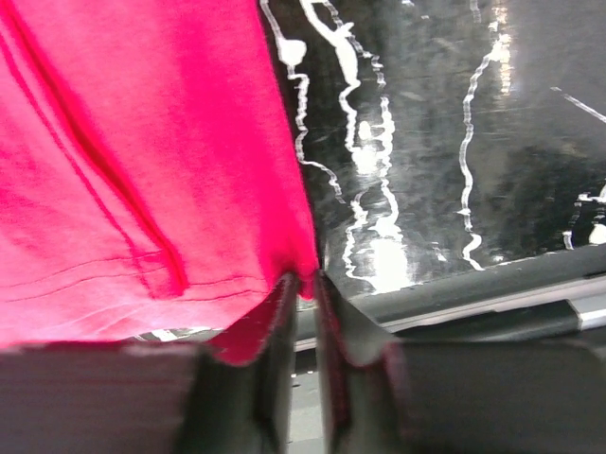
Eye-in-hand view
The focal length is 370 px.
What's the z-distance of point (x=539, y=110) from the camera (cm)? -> ~11 cm
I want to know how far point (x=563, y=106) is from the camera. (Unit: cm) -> ~11 cm
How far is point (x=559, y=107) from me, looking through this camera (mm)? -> ~114 mm
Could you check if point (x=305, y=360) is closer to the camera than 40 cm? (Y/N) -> Y
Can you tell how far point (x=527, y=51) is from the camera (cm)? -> ~10 cm
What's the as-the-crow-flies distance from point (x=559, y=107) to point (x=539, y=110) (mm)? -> ~6 mm
